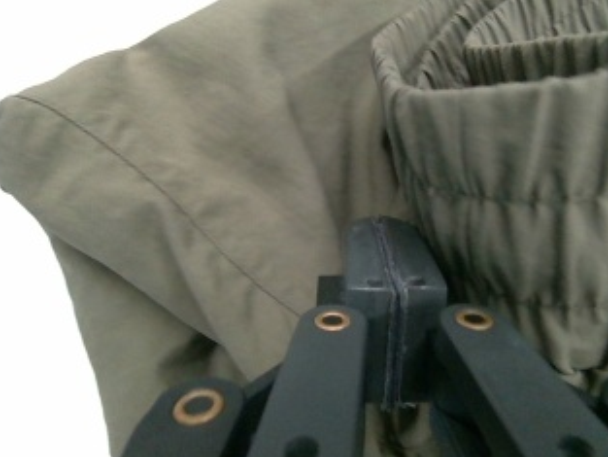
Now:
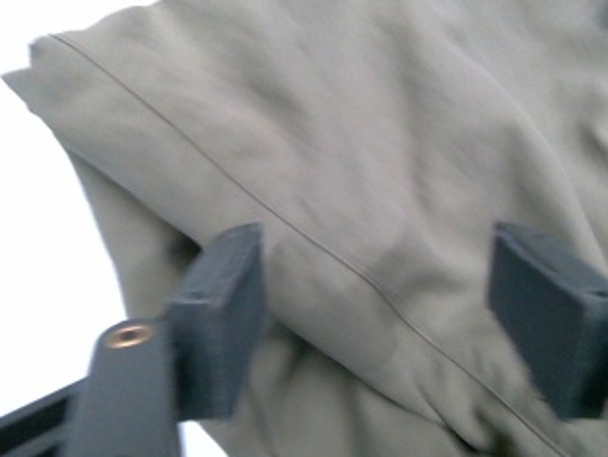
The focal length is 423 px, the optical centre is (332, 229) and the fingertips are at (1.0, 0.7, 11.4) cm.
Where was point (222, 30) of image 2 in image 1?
[204, 79]
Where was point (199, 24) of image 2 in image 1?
[179, 70]
